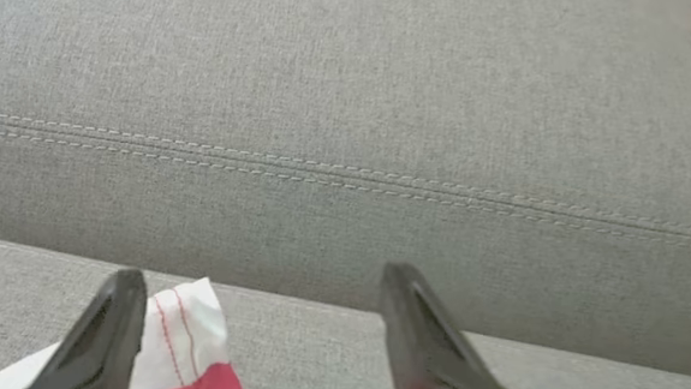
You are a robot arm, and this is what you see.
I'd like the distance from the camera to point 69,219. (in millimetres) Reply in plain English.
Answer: The camera is separated from point 69,219 by 295 mm.
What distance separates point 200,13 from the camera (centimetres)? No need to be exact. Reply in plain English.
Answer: The estimated depth of point 200,13 from the camera is 33 cm.
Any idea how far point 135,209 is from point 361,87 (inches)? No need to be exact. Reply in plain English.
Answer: The vector from point 135,209 to point 361,87 has a length of 5 in.
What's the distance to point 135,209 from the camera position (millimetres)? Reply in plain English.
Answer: Relative to the camera, point 135,209 sits at a depth of 295 mm.
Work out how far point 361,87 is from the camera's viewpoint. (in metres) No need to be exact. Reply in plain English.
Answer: The range from the camera to point 361,87 is 0.31 m.
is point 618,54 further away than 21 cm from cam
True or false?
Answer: true
